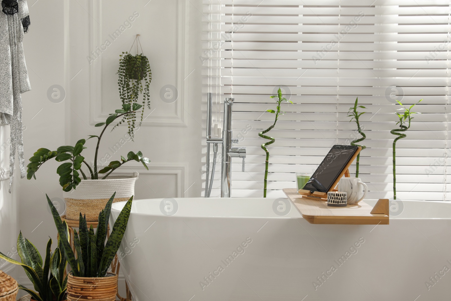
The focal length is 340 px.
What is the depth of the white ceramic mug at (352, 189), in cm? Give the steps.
Opposite edges: (337, 190), (367, 190)
Real span ≈ 12.9 cm
Apparent span = 367 - 337 = 30 px
Distance = focal length * real span / apparent span = 340 * 12.9 / 30 = 146.2 cm
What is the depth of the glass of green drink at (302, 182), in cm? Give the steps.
Opposite edges: (298, 172), (298, 190)
Real span ≈ 9.9 cm
Apparent span = 190 - 172 = 18 px
Distance = focal length * real span / apparent span = 340 * 9.9 / 18 = 187.0 cm
